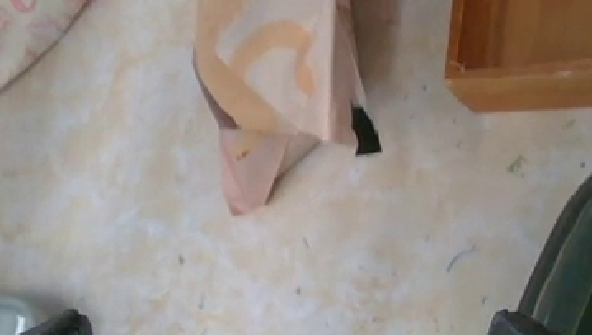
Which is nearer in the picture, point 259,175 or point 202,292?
point 259,175

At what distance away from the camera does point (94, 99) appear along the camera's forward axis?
61.2 cm

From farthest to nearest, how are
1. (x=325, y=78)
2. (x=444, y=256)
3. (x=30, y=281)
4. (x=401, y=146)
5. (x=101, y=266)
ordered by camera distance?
(x=30, y=281) → (x=101, y=266) → (x=401, y=146) → (x=444, y=256) → (x=325, y=78)

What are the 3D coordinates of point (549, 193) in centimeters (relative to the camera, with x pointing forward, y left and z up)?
(37.7, -13.5, -1.4)

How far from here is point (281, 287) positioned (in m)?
0.46

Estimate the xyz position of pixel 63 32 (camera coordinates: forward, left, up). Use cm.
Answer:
(65.9, 21.0, 12.1)

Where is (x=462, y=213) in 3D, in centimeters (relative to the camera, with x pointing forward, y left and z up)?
(40.2, -9.4, -2.7)

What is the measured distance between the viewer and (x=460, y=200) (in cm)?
40.4

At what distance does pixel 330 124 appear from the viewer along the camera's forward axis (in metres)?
0.32

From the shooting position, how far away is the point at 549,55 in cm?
39.4

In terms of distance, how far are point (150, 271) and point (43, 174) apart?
16.8 centimetres

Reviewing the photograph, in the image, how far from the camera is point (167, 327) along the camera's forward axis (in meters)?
0.50

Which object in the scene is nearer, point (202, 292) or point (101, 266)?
point (202, 292)

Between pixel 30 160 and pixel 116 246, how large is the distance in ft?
0.49

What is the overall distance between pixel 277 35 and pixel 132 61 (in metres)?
0.28

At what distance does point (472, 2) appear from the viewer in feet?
1.28

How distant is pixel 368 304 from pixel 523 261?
0.313 feet

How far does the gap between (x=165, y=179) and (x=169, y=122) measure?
0.147 ft

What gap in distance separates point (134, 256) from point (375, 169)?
0.21 meters

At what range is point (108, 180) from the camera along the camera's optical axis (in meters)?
0.58

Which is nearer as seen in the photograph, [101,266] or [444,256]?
[444,256]

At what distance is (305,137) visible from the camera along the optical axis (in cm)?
46.6

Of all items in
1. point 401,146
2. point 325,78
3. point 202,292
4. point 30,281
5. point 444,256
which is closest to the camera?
point 325,78
